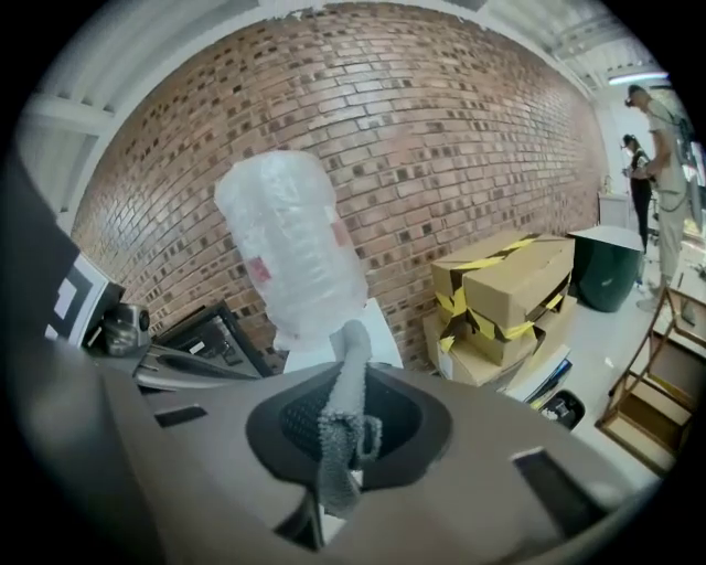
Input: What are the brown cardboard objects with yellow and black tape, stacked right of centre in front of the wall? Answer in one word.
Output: Boxes
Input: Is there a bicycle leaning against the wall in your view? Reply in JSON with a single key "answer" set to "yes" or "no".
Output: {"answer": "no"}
Input: How far does the camera sit from the grey cloth at (350,387)?
Output: about 0.082 m
Input: Which of point (496,231) and point (474,174) is at the front, depth-wise?
Output: point (474,174)
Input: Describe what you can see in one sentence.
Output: A fuzzy grey cloth hangs in the dark opening in front of you, with a plastic-wrapped bundle and taped cardboard boxes against a brick wall behind it, and two people standing at the far right.
